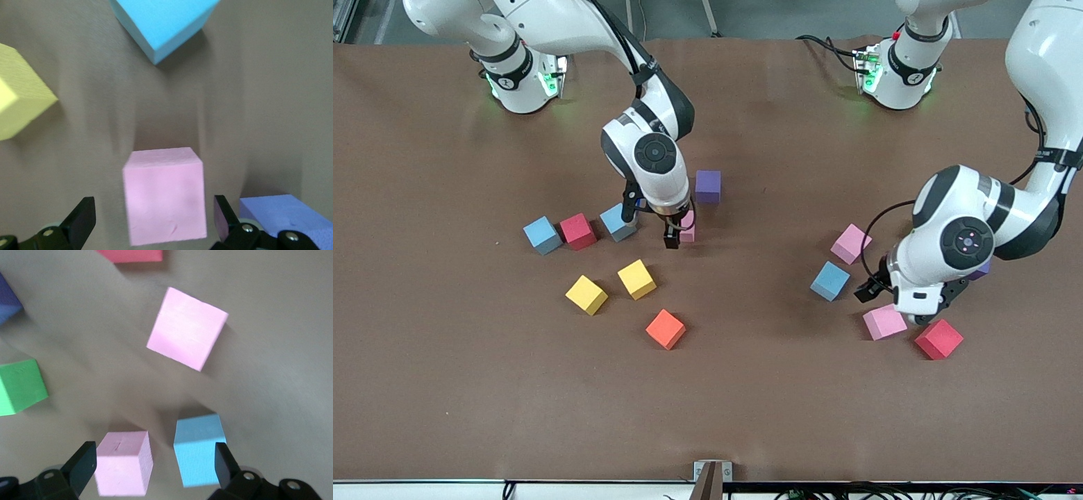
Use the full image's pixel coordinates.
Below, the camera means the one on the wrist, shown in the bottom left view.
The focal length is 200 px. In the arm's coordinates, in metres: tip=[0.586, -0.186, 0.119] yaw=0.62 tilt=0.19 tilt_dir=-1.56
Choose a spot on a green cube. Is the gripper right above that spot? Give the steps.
Green cube: at (20, 386)
Going straight down, the gripper lands at: (170, 400)
Gap right in the picture ~ -0.191 m
Gap up in the picture ~ 0.030 m
Picture right, in the arm's axes = (cos(yaw), sin(yaw)) = (cos(0.62), sin(0.62)) = (0.814, 0.581)
Picture up, in the arm's axes = (-sin(yaw), cos(yaw)) = (-0.581, 0.814)
Move = gap right * picture right + gap up * picture up = -0.191 * (0.814, 0.581) + 0.030 * (-0.581, 0.814) = (-0.173, -0.087) m
Goal = tip + move = (0.586, -0.186) + (-0.173, -0.087) = (0.413, -0.273) m
Distance to move = sqrt((-0.173)**2 + (-0.087)**2) = 0.194 m
Lined up (within 0.02 m)? 0.194 >= 0.02, so no
